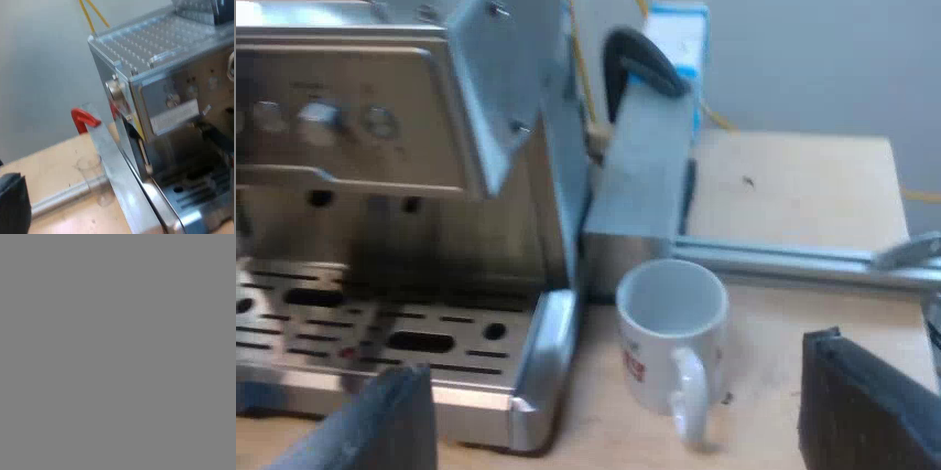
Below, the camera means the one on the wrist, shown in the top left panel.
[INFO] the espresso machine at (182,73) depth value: 37.3 cm
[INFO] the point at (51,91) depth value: 146.4 cm
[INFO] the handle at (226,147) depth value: 39.5 cm
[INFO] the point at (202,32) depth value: 44.0 cm
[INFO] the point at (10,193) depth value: 10.2 cm
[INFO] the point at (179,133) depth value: 55.4 cm
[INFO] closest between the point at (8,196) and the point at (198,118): The point at (8,196)
